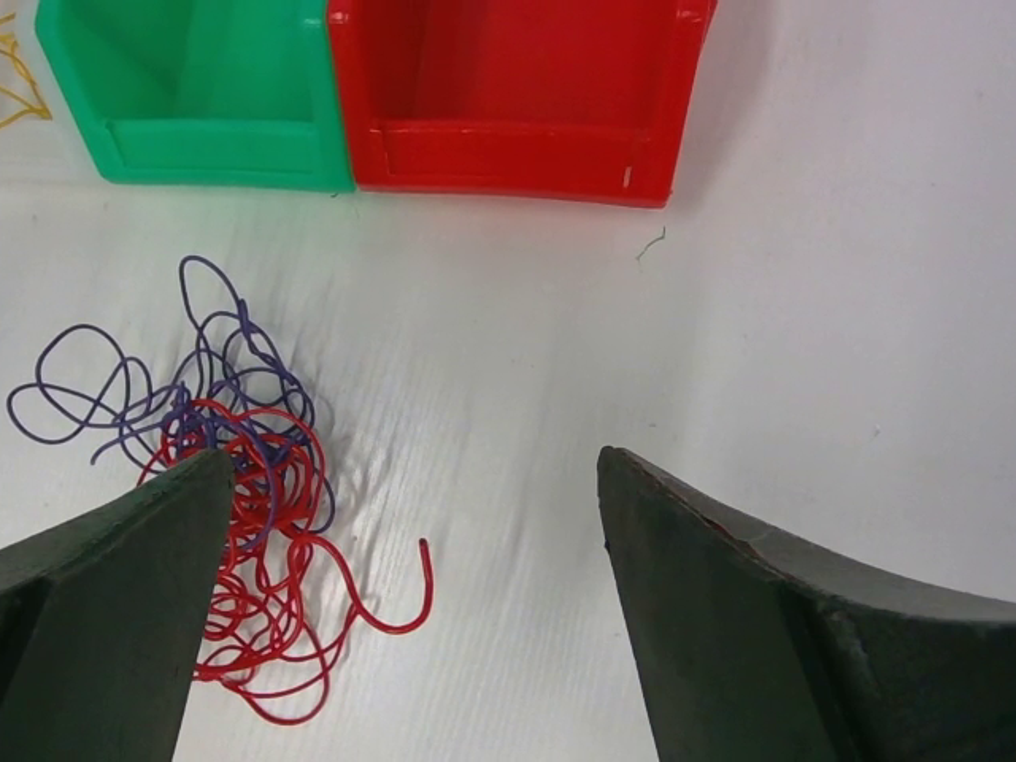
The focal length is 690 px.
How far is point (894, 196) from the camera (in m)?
0.252
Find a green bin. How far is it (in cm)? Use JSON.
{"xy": [194, 78], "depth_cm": 33.1}
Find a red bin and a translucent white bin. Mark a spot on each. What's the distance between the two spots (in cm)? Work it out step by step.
Red bin: at (516, 96), depth: about 29.1 cm
Translucent white bin: at (35, 150), depth: about 30.7 cm
Offset across the image: about 21.5 cm
Depth offset = 30.7 - 29.1 = 1.6 cm
Total distance = sqrt(offset across the image^2 + depth offset^2) = sqrt(21.5^2 + 1.6^2) = 21.6 cm
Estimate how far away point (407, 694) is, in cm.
27.6
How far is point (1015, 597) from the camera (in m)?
0.229
